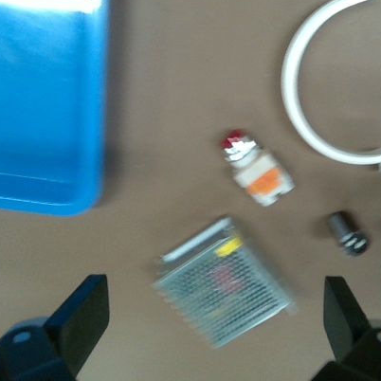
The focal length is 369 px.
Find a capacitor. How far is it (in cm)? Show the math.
Pixel: (347, 232)
Opposite edges: (331, 214), (363, 252)
Size in the image = √((363 - 331)² + (252 - 214)²) = 50 px
Real size ≈ 5.2 cm
Distance = focal length · real size / size in the image = 369 · 5.2 / 50 = 38.4 cm
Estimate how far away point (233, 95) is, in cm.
36.6
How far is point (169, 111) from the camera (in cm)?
36.9
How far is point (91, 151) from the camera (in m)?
0.349
